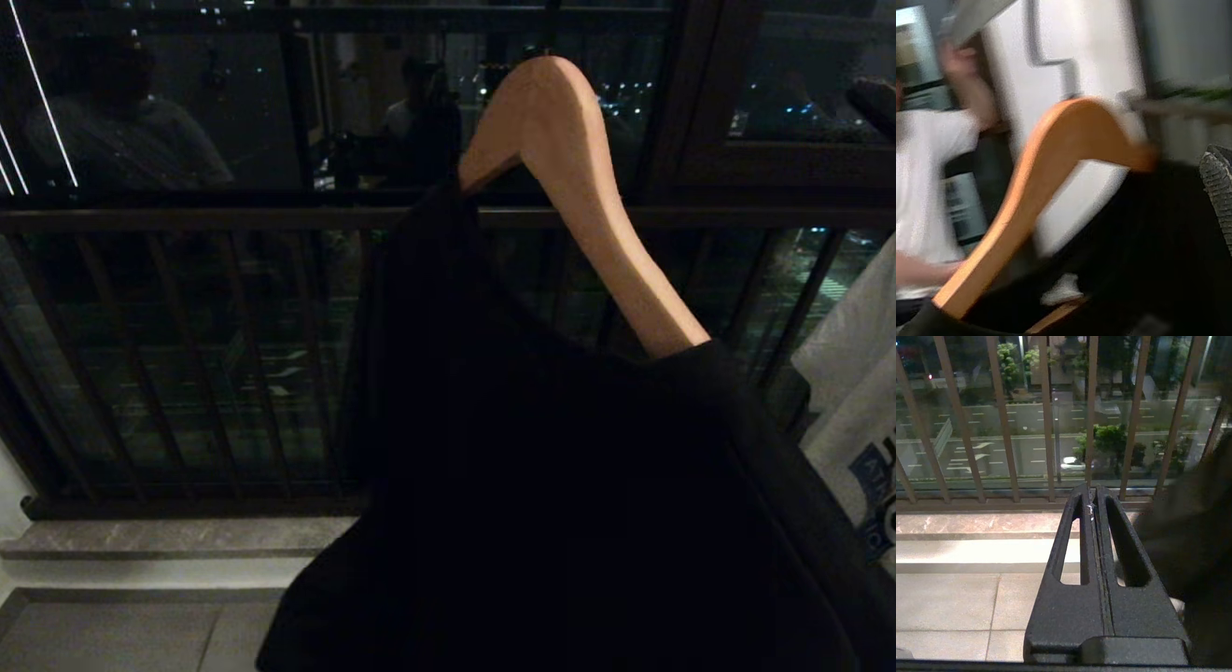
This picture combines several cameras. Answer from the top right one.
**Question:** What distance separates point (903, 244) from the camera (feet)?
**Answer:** 4 ft

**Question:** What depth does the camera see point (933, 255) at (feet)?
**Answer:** 4 ft

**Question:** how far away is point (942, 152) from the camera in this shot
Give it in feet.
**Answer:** 4 ft

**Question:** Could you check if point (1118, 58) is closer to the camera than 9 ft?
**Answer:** Yep

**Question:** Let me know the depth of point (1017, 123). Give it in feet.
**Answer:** 5 ft

